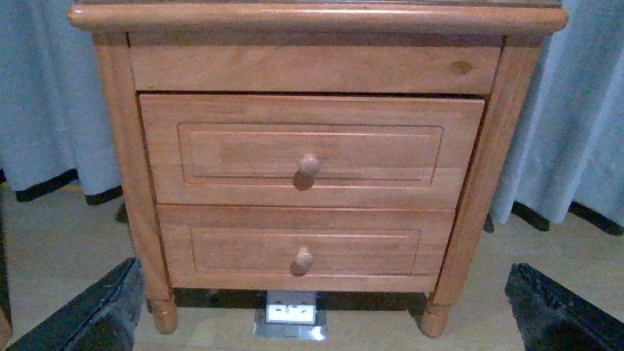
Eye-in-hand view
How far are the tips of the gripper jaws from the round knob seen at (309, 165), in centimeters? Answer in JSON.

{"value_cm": 40.4}

